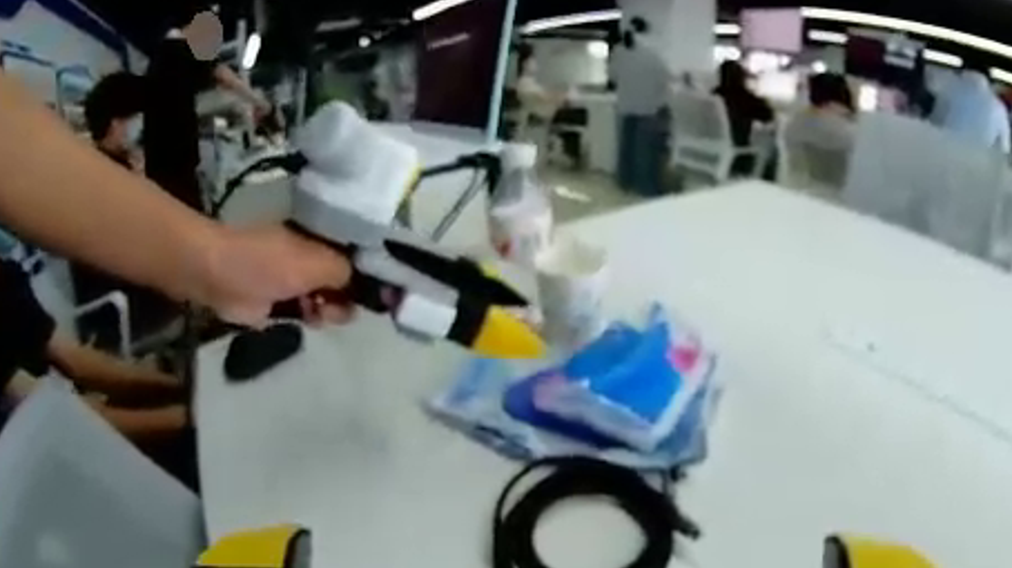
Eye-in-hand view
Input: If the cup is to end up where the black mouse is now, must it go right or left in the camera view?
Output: left
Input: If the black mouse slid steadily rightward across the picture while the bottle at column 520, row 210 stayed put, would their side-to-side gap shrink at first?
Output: yes
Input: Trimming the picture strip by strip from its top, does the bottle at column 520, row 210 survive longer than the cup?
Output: no
